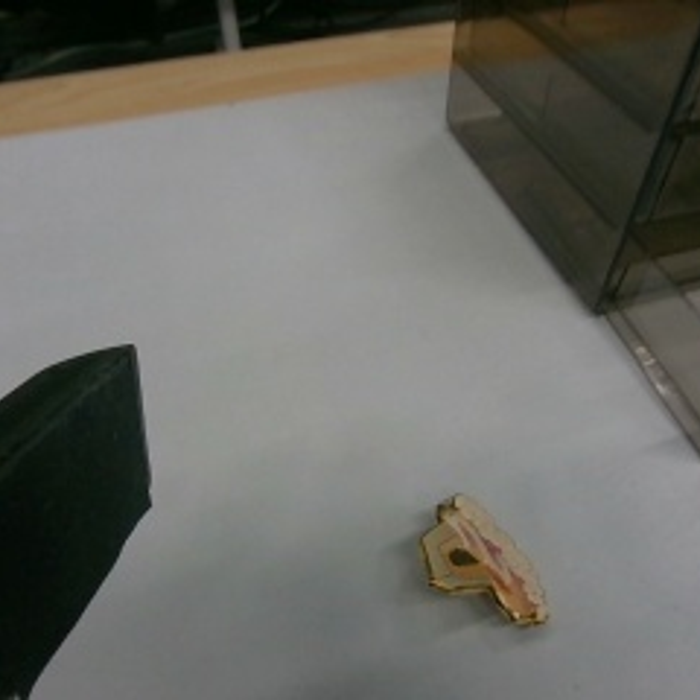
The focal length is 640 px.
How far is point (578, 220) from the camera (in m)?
0.216
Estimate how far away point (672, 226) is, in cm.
20.1
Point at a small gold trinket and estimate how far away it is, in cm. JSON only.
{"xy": [479, 561], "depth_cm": 15.8}
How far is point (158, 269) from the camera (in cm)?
23.6
